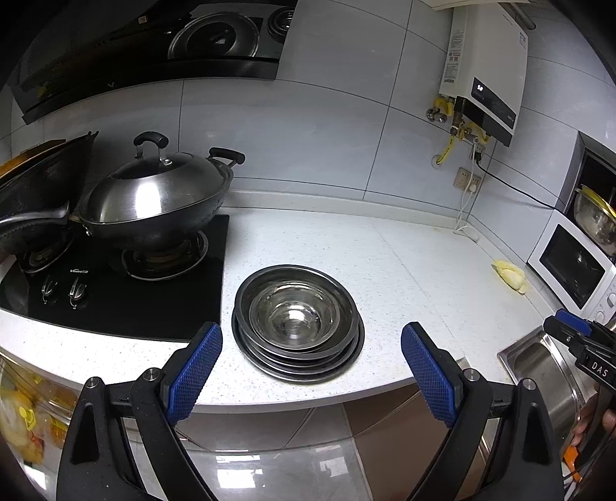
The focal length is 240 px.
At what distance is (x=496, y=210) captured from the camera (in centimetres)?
75.8

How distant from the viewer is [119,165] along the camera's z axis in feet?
1.628

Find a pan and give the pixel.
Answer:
(31,216)

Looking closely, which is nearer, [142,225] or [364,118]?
[142,225]

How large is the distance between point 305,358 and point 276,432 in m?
0.405

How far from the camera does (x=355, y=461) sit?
74.3cm

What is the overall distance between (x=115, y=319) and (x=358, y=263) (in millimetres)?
523

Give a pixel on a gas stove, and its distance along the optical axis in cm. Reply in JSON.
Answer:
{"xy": [116, 293], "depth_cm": 32.6}

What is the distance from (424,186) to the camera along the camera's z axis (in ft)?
2.556

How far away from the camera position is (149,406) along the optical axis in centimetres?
5.2

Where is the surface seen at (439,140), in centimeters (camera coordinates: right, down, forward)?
(46.2, -42.1, 66.7)

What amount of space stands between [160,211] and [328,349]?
29.8 cm

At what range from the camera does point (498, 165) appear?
715 mm

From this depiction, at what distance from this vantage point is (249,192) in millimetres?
660

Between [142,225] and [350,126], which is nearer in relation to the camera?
[142,225]

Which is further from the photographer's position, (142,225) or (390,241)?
(390,241)

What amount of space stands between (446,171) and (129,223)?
3.167 feet

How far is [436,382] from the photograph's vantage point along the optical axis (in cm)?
7.1

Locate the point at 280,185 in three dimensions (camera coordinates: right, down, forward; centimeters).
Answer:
(-8.5, -22.0, 68.0)

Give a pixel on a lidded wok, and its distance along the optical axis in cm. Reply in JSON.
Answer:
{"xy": [154, 200], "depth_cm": 28.1}
